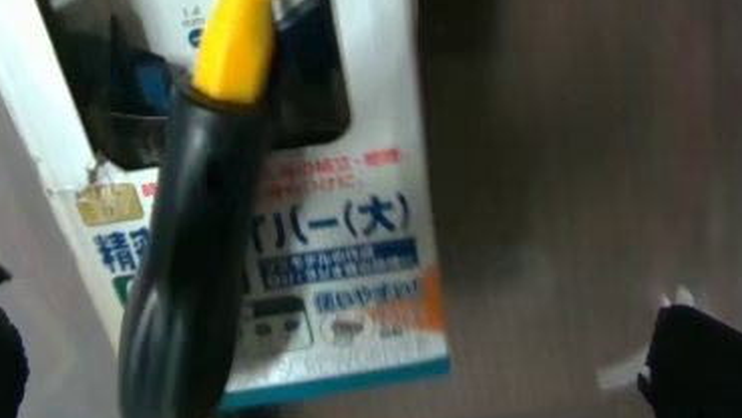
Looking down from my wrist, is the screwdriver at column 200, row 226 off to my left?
Yes
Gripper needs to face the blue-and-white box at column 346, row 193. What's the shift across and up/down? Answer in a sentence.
Pointing the fingers straight at the blue-and-white box at column 346, row 193 calls for a shift of 0.3 centimeters right and 0.6 centimeters up.
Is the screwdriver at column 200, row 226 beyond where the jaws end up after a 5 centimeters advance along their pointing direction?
No
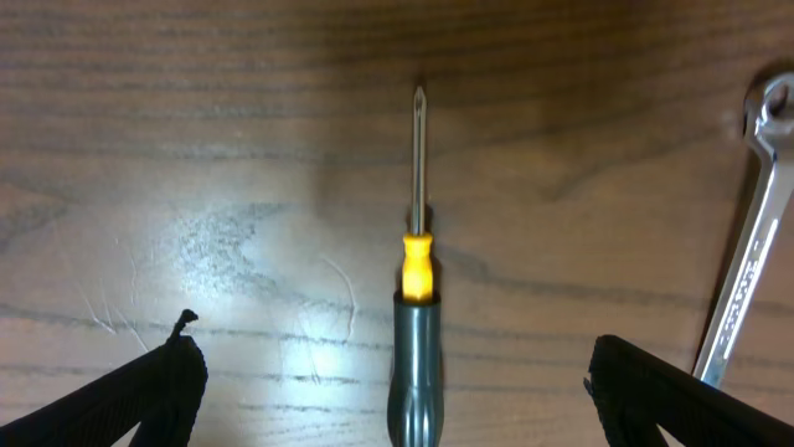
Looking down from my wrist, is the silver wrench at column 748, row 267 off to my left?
No
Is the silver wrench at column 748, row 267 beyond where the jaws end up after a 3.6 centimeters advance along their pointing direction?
Yes
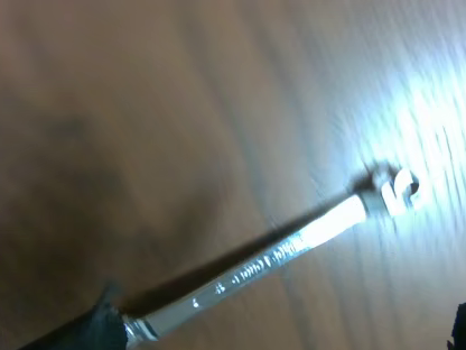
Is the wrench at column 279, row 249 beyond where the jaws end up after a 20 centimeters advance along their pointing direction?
No
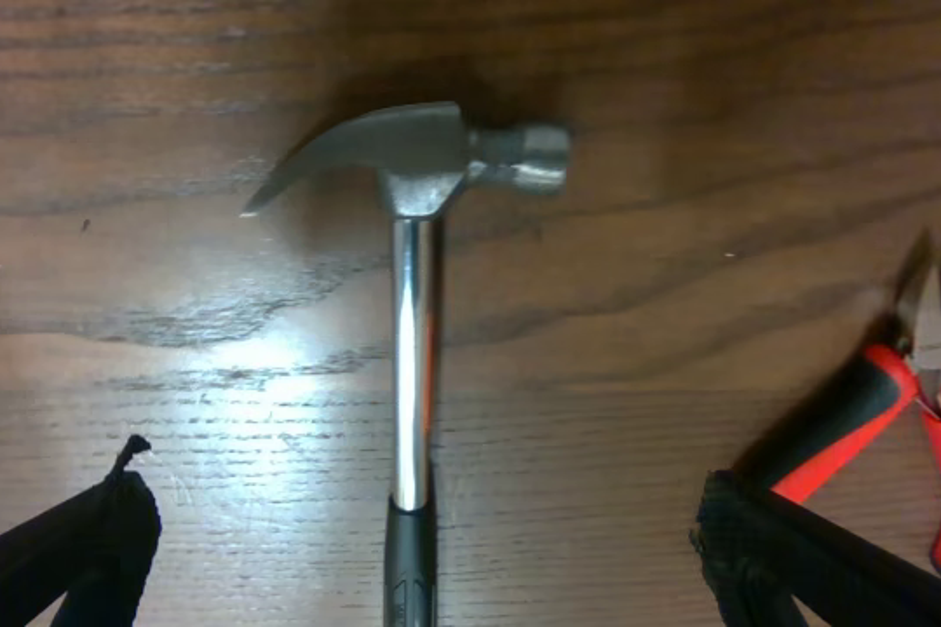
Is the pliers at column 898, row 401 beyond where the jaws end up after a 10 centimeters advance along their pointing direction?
No
